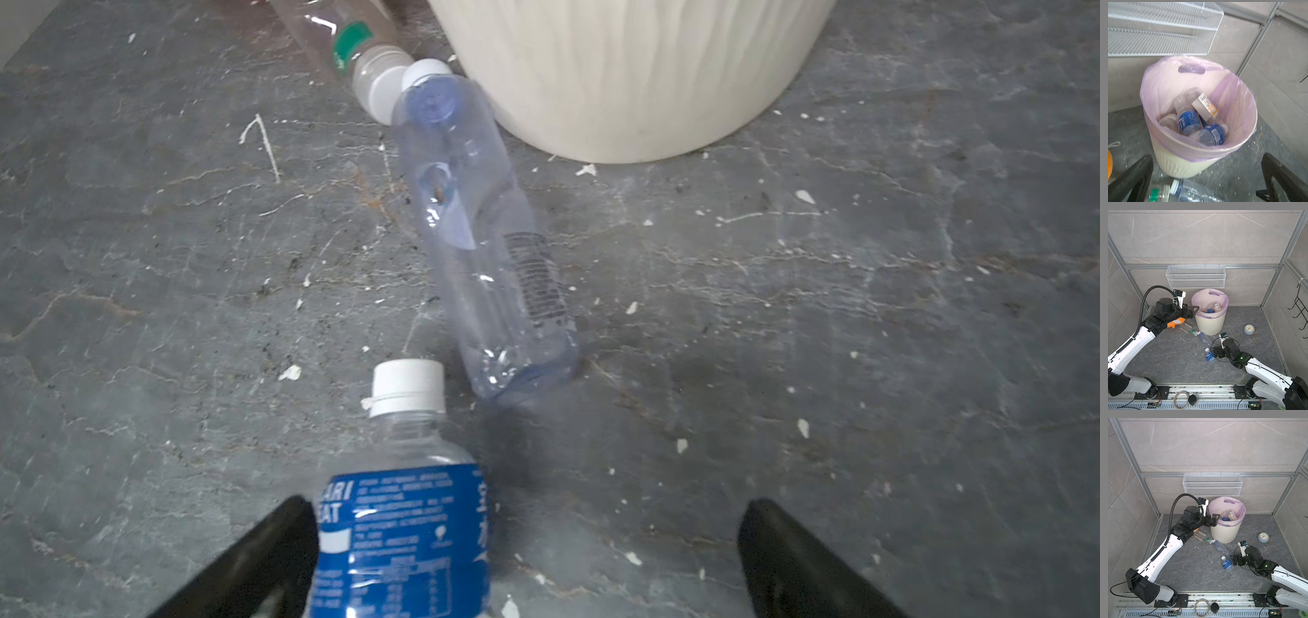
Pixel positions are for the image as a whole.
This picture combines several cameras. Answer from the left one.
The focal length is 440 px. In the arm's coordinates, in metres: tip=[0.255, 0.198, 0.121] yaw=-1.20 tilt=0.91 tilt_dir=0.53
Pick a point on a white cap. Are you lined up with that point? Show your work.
White cap: at (407, 387)
Going straight down, the gripper lands at: (576, 495)
Error right in the image ≈ -0.062 m
Error up in the image ≈ 0.039 m
Image right, in the arm's axes = (cos(yaw), sin(yaw)) = (cos(-1.20), sin(-1.20)) = (0.362, -0.932)
Image up, in the arm's axes = (-sin(yaw), cos(yaw)) = (0.932, 0.362)
Move = error right × image right + error up × image up = -0.062 × (0.362, -0.932) + 0.039 × (0.932, 0.362) = (0.014, 0.072) m
Goal = tip + move = (0.255, 0.198) + (0.014, 0.072) = (0.269, 0.270) m
Distance to move = √(0.014² + 0.072²) = 0.073 m
Lined up (within 0.02 m)? 0.073 ≥ 0.02, so no
